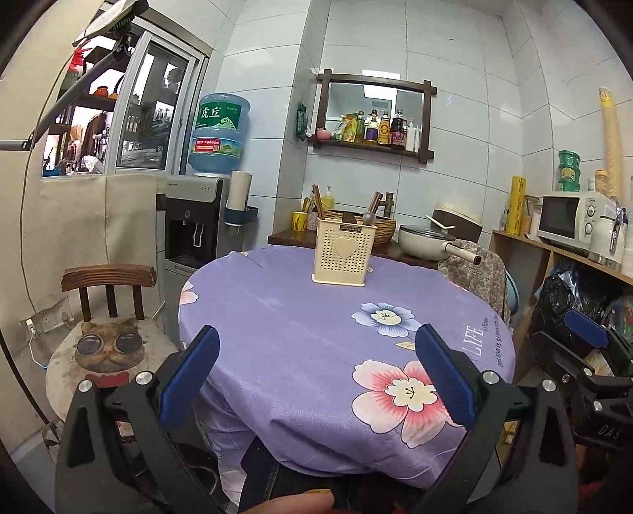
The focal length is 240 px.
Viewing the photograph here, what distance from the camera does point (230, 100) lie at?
88.0 centimetres

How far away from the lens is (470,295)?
1.931 feet

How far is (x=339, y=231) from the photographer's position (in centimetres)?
56.4

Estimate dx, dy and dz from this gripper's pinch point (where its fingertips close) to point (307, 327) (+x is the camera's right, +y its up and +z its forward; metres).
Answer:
(-0.013, -0.080, 0.250)

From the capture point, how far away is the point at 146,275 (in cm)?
45.0

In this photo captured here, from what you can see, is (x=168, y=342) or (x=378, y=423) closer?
(x=378, y=423)

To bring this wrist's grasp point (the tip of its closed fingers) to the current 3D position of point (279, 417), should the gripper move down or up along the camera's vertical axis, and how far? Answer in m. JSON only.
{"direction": "down", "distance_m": 0.130}

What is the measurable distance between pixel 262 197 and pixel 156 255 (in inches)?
24.00

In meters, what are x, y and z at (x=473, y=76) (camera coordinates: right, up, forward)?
(1.080, 1.234, 1.055)

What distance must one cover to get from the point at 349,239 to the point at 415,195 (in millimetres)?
1011

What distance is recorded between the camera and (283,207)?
1.261 meters

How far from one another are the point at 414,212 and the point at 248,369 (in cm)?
137.7

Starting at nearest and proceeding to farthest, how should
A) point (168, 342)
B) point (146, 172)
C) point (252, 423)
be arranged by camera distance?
1. point (252, 423)
2. point (168, 342)
3. point (146, 172)

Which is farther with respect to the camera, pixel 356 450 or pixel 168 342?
pixel 168 342

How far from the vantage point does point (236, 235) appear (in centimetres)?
104.6

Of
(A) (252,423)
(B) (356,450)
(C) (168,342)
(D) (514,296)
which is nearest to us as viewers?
(B) (356,450)

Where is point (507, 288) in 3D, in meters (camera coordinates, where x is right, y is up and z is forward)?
(1.018, -0.171, 0.996)

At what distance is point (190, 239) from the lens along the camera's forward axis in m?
1.009

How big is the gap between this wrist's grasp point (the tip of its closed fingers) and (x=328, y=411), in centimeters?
15.2

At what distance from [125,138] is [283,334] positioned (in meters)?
1.131

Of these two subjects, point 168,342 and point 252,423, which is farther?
point 168,342

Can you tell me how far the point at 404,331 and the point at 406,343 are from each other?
40 mm

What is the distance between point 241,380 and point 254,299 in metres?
0.221

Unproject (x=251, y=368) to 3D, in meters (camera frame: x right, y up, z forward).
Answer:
(-0.079, -0.137, 0.266)

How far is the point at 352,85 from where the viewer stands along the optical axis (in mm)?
1294

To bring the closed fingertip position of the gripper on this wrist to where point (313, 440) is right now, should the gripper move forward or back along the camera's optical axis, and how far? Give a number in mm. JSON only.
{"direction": "forward", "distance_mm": 73}

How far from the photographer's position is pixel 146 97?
77.9cm
